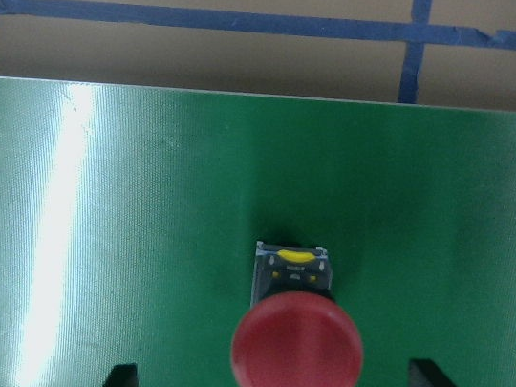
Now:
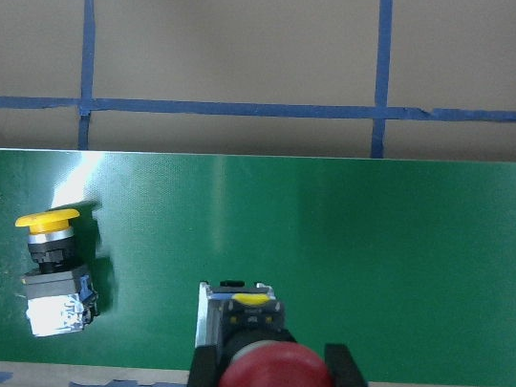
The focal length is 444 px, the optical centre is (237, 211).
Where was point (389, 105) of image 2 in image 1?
[432, 22]
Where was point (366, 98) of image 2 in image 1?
[399, 10]
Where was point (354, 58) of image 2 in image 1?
out of view
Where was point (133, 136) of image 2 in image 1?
[54, 55]
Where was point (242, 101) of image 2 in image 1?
[213, 7]
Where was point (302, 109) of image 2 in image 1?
[302, 23]
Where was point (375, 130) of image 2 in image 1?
[407, 59]
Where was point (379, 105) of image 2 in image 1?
[418, 22]
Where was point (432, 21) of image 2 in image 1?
out of view
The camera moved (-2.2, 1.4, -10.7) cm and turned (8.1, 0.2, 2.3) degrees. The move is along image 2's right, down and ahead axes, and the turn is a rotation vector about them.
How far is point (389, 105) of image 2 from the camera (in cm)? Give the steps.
Match in image 1: (432, 22)
Lens distortion: small
Corrected for the turn = (432, 22) rotated by (-8.1, -0.2, -2.3) degrees = (415, 85)
Disparity in x = 415 - 389 = 26 px
Pixels from centre = 415 - 237 = 178 px
Depth = (focal length * move right - pixels from centre * move ahead) / disparity = (444 * (-2.2) - 178 * (-10.7)) / 26 = (-976.8 - (-1904.6)) / 26 = 927.8 / 26 = 35.7 cm
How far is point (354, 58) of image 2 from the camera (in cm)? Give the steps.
Match in image 1: out of view, so can't triangulate
Depth by eye ~ 35.9 cm
